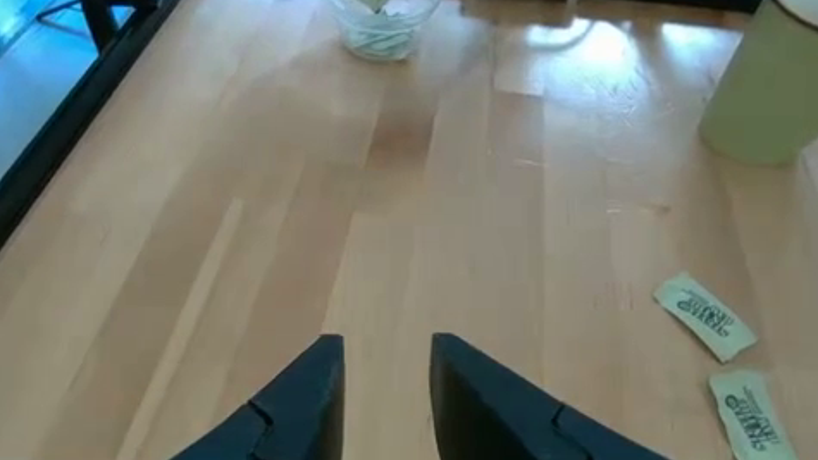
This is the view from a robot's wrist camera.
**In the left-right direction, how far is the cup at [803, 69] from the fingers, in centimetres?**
Maybe 31.1 cm right.

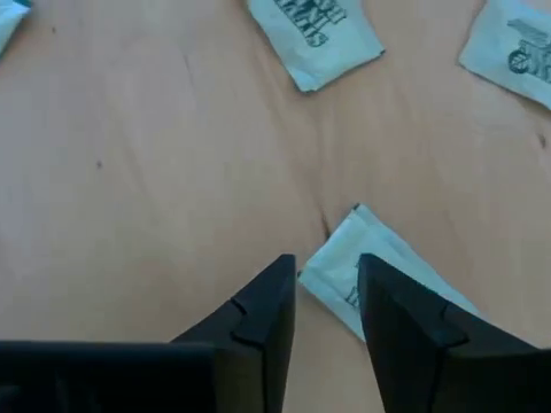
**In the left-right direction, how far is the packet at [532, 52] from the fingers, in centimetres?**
Maybe 7.9 cm right.

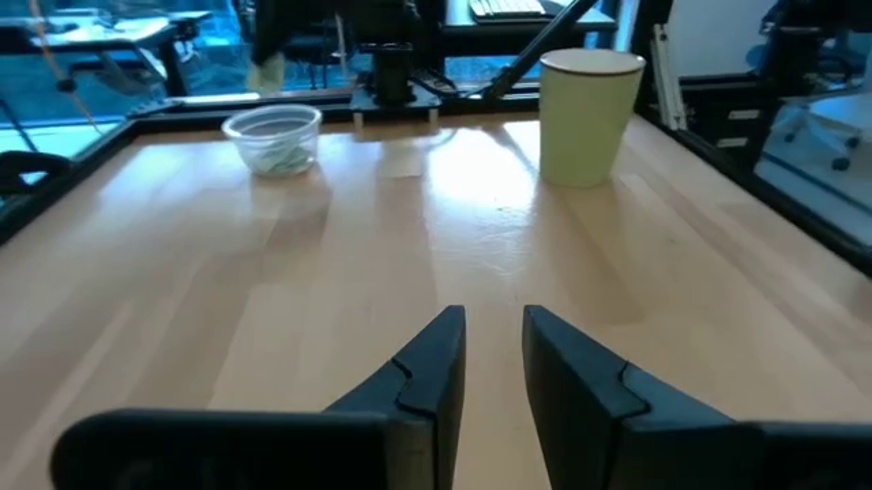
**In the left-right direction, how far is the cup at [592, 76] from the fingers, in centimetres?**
Maybe 12.3 cm right.

